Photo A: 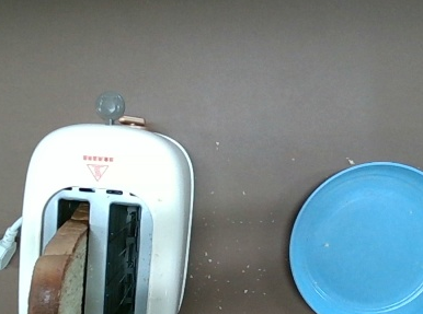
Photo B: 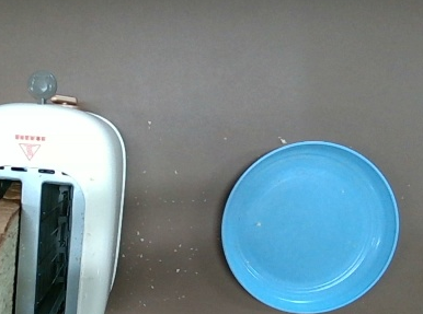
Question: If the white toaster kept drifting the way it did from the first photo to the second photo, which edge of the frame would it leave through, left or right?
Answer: left

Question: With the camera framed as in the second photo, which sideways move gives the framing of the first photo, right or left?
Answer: left

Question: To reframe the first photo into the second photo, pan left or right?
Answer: right

